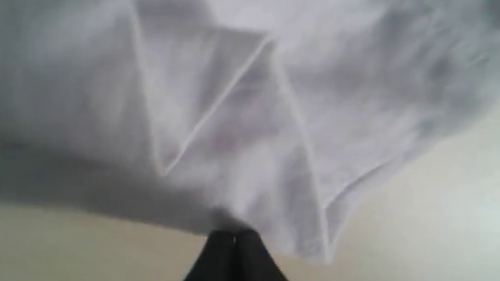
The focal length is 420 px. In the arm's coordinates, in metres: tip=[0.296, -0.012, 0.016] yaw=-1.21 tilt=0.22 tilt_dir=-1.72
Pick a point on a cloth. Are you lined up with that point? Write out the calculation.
Cloth: pixel (217, 87)
Going straight down, the gripper lands at: (216, 203)
Offset right in the image ≈ -0.001 m
Offset up in the image ≈ 0.043 m
Image right, in the arm's axes = (cos(yaw), sin(yaw)) = (cos(-1.21), sin(-1.21)) = (0.353, -0.936)
Image up, in the arm's axes = (-sin(yaw), cos(yaw)) = (0.936, 0.353)
Move = offset right × image right + offset up × image up = -0.001 × (0.353, -0.936) + 0.043 × (0.936, 0.353) = (0.040, 0.016) m
Target = tip + move = (0.296, -0.012) + (0.040, 0.016) = (0.336, 0.004) m
Distance to move = √(0.040² + 0.016²) = 0.043 m
Lined up (within 0.02 m)? 0.043 ≥ 0.02, so no
